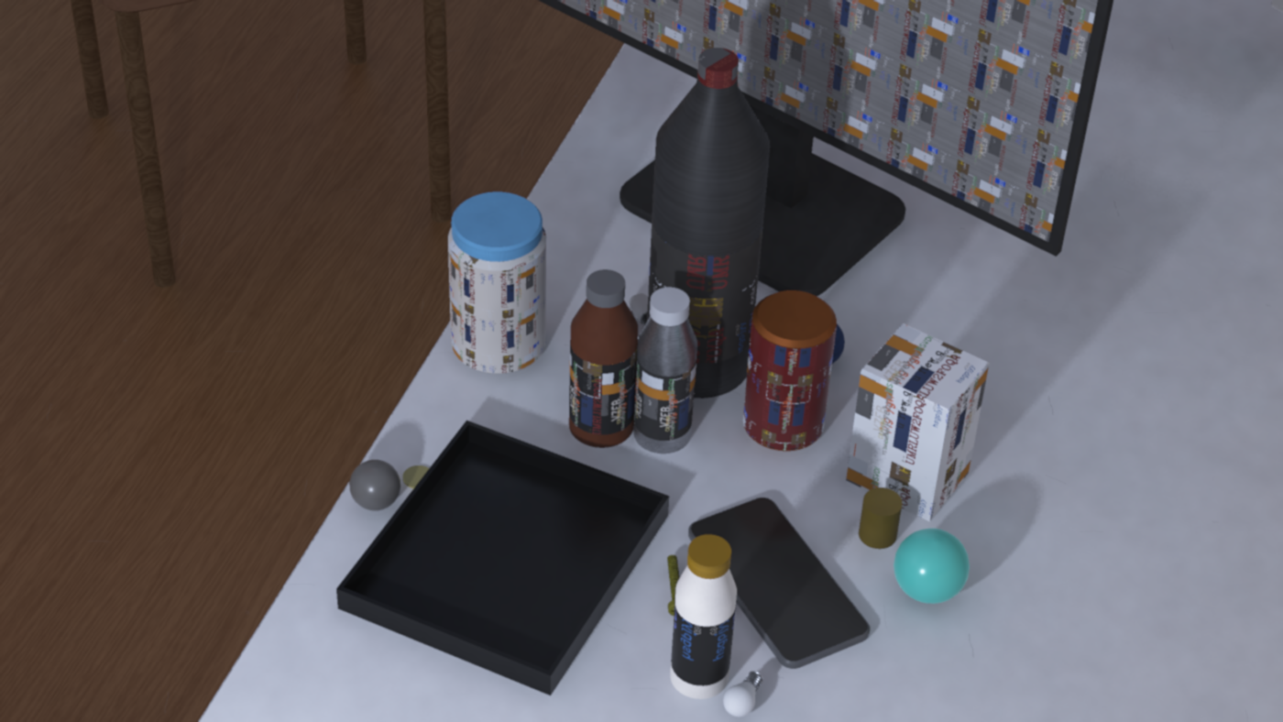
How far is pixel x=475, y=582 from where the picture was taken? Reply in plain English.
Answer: Along the camera's viewing axis, pixel x=475, y=582 is 1.77 meters out.
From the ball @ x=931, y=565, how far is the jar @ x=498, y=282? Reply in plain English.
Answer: As the crow flies, the ball @ x=931, y=565 to the jar @ x=498, y=282 is 0.41 meters.
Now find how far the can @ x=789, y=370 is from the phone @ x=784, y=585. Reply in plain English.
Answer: The distance separating the phone @ x=784, y=585 and the can @ x=789, y=370 is roughly 0.17 meters.
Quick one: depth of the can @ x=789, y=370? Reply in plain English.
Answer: The can @ x=789, y=370 has a depth from the camera of 1.81 meters.
